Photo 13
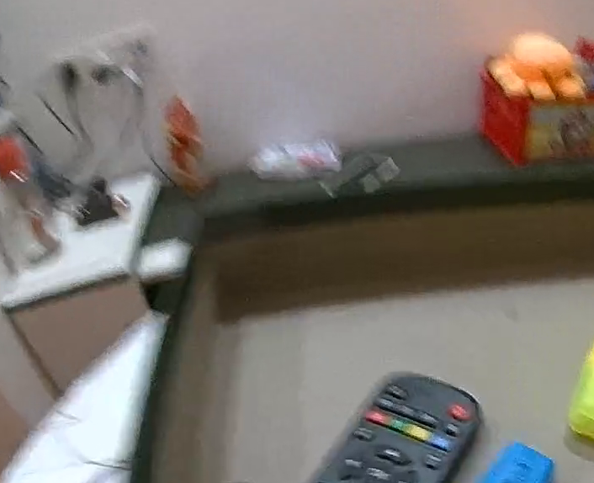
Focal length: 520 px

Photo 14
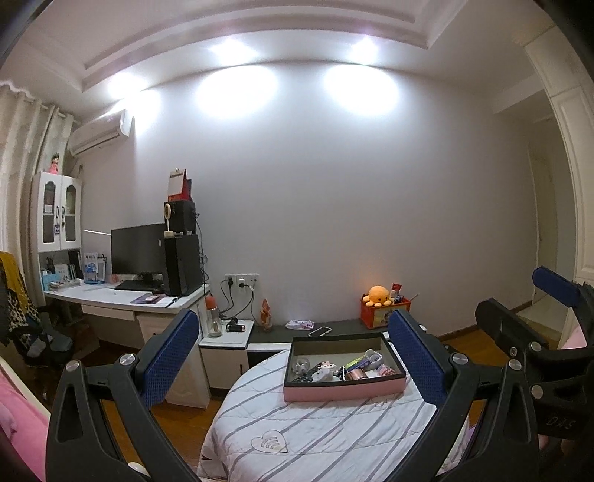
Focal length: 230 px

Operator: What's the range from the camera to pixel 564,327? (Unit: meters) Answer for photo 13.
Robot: About 0.224 metres
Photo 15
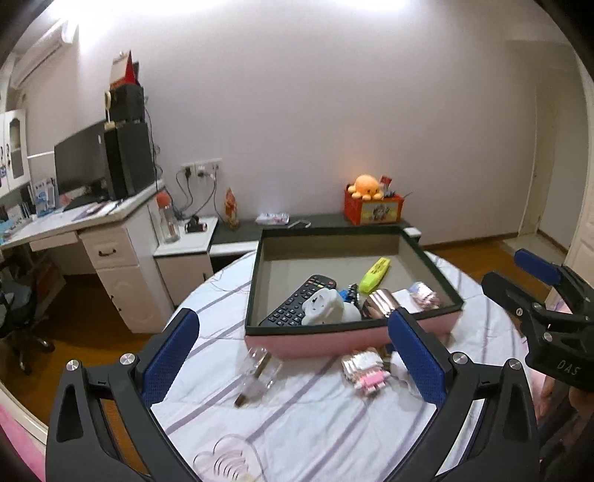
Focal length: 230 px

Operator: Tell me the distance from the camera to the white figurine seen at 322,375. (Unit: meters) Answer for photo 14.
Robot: About 0.440 metres
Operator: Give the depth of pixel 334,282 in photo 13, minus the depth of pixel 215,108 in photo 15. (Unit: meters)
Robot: -0.773 metres
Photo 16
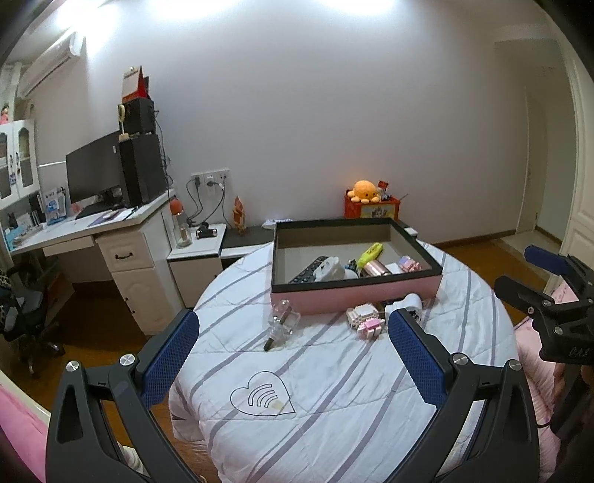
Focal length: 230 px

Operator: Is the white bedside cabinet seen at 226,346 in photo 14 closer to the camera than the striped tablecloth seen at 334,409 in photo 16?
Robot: No
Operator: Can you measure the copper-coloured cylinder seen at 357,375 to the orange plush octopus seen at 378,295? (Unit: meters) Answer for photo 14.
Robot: About 1.047 metres
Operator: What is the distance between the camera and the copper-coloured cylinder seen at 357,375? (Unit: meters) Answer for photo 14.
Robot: About 0.450 metres
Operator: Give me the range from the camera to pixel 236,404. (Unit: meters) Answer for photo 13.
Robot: About 0.223 metres
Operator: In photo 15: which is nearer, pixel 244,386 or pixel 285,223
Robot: Pixel 244,386
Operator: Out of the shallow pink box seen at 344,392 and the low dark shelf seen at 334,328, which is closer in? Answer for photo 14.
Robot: The shallow pink box
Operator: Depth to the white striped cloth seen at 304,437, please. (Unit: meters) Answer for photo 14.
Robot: About 0.309 metres
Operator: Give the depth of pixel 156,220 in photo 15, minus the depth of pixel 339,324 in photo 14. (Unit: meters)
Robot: -0.517 metres
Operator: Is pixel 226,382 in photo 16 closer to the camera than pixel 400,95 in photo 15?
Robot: Yes
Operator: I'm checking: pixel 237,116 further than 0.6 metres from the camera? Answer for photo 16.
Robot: Yes
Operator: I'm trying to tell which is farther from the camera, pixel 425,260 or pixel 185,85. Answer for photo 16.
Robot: Pixel 185,85
